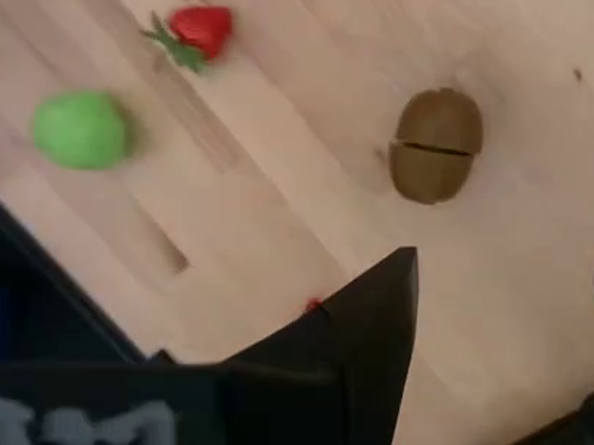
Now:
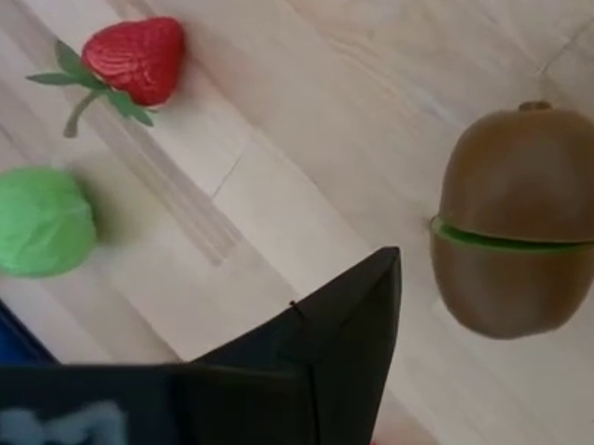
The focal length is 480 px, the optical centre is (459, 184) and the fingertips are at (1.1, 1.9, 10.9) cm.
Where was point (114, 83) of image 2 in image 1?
[194, 43]
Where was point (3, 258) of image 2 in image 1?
[68, 153]
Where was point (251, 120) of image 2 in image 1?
[271, 79]
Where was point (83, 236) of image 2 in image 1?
[115, 147]
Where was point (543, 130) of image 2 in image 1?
[450, 103]
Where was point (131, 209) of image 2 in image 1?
[158, 132]
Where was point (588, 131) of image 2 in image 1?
[472, 106]
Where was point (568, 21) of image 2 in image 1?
[466, 48]
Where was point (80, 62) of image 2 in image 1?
[168, 27]
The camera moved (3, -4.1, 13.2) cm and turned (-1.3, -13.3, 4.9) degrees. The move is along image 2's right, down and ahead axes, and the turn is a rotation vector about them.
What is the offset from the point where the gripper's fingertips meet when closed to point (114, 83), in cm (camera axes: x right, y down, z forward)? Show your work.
In image 1: (194, 43)
Lens distortion: small
Corrected for the turn = (194, 43) rotated by (1.3, 13.3, -4.9) degrees = (314, 62)
Disparity in x = 314 - 114 = 200 px
Pixels from centre = 314 - 459 = -145 px
Depth = (focal length * move right - pixels from centre * move ahead) / disparity = (480 * 3 - (-145) * 13.2) / 200 = (1440 - (-1914)) / 200 = 3354 / 200 = 16.8 cm
Right of the camera ~ -12.3 cm
Down from the camera ~ -3.6 cm
Offset = (right, down, depth) - fingertips = (-12.3, -3.6, 16.8) - (1.1, 1.9, 10.9) = (-13.4, -5.5, 5.9) cm
Between the fingers? no
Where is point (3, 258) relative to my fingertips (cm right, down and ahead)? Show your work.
In image 1: (68, 153)
Lens distortion: small
Corrected for the turn = (68, 153) rotated by (1.3, 13.3, -4.9) degrees = (225, 172)
Disparity in x = 225 - 3 = 222 px
Pixels from centre = 225 - 459 = -234 px
Depth = (focal length * move right - pixels from centre * move ahead) / disparity = (480 * 3 - (-234) * 13.2) / 222 = (1440 - (-3088.8)) / 222 = 4528.8 / 222 = 20.4 cm
Right of the camera ~ -19.6 cm
Down from the camera ~ 3.2 cm
Offset = (right, down, depth) - fingertips = (-19.6, 3.2, 20.4) - (1.1, 1.9, 10.9) = (-20.7, 1.3, 9.5) cm
Between the fingers? no
